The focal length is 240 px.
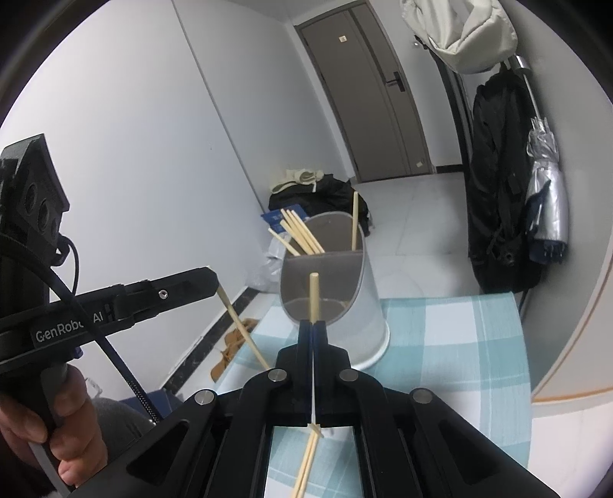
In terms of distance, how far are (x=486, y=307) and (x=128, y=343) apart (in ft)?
3.821

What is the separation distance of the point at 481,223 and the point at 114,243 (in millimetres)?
1172

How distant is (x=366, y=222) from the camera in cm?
141.1

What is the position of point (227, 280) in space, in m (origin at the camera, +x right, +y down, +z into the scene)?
(-0.458, 0.080, 1.198)

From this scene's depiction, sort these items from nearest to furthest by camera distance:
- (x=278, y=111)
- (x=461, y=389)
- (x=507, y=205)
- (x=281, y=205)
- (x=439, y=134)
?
(x=461, y=389) → (x=507, y=205) → (x=281, y=205) → (x=278, y=111) → (x=439, y=134)

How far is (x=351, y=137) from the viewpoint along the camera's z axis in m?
2.235

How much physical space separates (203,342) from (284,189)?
3.208 feet

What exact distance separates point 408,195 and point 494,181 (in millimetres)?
1652

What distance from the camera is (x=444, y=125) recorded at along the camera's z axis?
65.92 inches

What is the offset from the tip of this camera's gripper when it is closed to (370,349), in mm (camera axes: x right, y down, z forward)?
(69, 66, 142)

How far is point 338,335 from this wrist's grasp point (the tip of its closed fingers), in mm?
120

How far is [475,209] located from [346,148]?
7.450 feet

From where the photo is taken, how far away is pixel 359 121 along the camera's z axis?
207.2cm

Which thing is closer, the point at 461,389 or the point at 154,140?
the point at 461,389

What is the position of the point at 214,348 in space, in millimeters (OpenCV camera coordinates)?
(-497, 413, 1066)

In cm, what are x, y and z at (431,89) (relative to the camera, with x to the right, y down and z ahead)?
(107.9, -161.0, 150.5)

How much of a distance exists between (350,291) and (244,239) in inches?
44.57

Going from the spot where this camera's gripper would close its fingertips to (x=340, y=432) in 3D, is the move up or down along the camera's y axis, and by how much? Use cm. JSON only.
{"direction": "down", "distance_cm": 15.3}

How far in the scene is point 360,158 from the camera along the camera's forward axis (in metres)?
2.348

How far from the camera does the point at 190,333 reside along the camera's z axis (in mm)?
999

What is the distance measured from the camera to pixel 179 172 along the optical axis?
93.7 cm

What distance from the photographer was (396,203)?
1.725 meters

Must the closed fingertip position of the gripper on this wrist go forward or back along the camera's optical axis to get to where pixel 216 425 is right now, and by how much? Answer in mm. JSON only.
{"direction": "back", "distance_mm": 70}

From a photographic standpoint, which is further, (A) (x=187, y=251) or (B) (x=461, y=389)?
(A) (x=187, y=251)

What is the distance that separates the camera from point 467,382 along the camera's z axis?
0.668 feet

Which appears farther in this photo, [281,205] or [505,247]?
[281,205]

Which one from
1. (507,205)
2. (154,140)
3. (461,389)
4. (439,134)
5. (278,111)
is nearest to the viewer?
(461,389)
